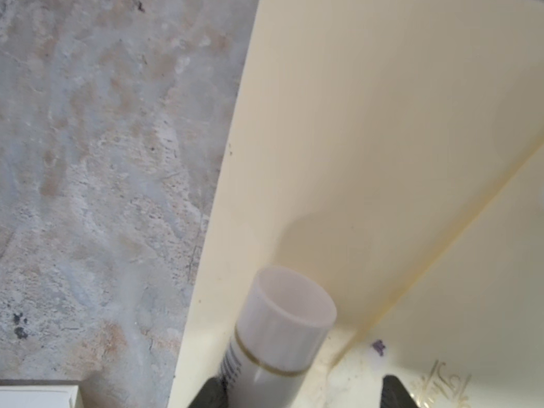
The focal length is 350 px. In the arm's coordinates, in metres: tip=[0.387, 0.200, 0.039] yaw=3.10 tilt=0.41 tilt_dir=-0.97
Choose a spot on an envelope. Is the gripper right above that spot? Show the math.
Envelope: pixel (423, 82)
Spot straight below the gripper: (292, 398)
Offset right in the picture ≈ 0.032 m
Offset up in the picture ≈ 0.079 m
Picture right, in the arm's axes = (cos(yaw), sin(yaw)) = (cos(3.10), sin(3.10)) = (-0.999, 0.042)
Picture up, in the arm's axes = (-sin(yaw), cos(yaw)) = (-0.042, -0.999)
Move = offset right × picture right + offset up × picture up = 0.032 × (-0.999, 0.042) + 0.079 × (-0.042, -0.999) = (-0.035, -0.078) m
Goal = tip + move = (0.387, 0.200) + (-0.035, -0.078) = (0.352, 0.122) m
Length of the move = √((-0.035)² + (-0.078)²) = 0.085 m
Lined up (within 0.02 m)? 0.085 ≥ 0.02, so no
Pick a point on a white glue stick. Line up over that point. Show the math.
White glue stick: pixel (270, 365)
Spot straight below the gripper: (292, 398)
Offset right in the picture ≈ -0.004 m
Offset up in the picture ≈ 0.011 m
Picture right, in the arm's axes = (cos(yaw), sin(yaw)) = (cos(3.10), sin(3.10)) = (-0.999, 0.042)
Picture up, in the arm's axes = (-sin(yaw), cos(yaw)) = (-0.042, -0.999)
Move = offset right × picture right + offset up × picture up = -0.004 × (-0.999, 0.042) + 0.011 × (-0.042, -0.999) = (0.004, -0.011) m
Goal = tip + move = (0.387, 0.200) + (0.004, -0.011) = (0.391, 0.189) m
Length of the move = √(0.004² + (-0.011)²) = 0.012 m
Lined up to begin with (within 0.02 m)? 0.012 < 0.02, so yes
